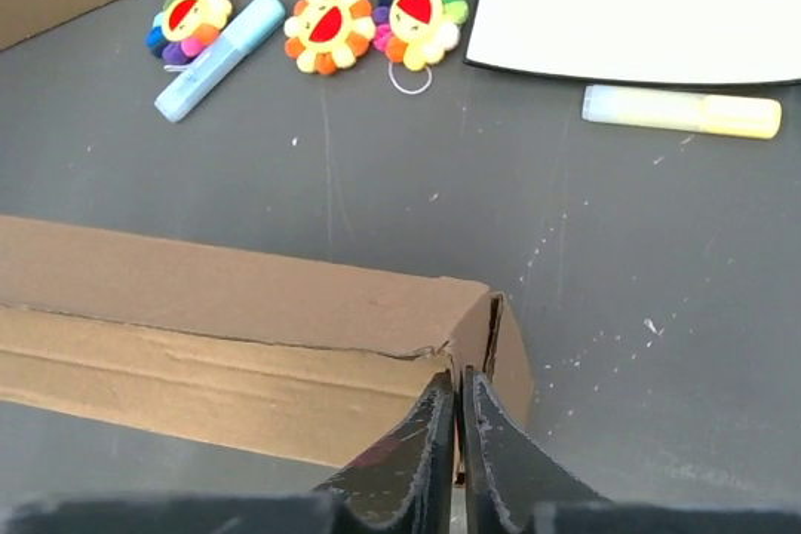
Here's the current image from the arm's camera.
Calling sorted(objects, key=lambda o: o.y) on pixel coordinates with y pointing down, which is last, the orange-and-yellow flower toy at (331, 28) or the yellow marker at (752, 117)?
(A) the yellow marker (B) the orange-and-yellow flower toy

(A)

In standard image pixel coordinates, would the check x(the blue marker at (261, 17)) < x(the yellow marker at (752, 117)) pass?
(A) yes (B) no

(A)

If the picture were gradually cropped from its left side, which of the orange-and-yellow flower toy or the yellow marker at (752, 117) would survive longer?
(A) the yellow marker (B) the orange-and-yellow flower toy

(A)

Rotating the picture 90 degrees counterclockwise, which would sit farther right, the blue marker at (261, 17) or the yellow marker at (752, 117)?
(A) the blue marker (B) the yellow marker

(B)

